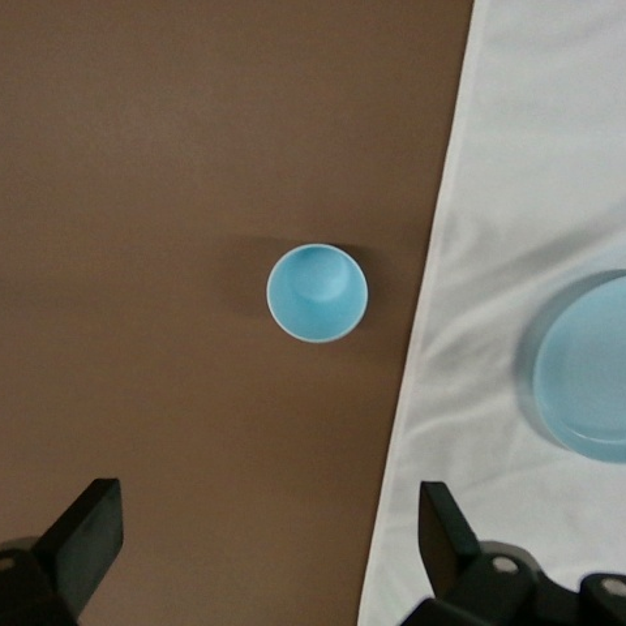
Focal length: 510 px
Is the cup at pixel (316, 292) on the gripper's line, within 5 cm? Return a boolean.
false

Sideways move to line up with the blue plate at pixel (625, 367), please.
right by 31.0 cm

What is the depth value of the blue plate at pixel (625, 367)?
approx. 46.5 cm

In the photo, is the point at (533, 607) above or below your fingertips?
below

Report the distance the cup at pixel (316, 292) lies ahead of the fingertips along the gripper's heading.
approx. 30.5 cm

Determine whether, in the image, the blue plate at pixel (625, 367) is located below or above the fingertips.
above

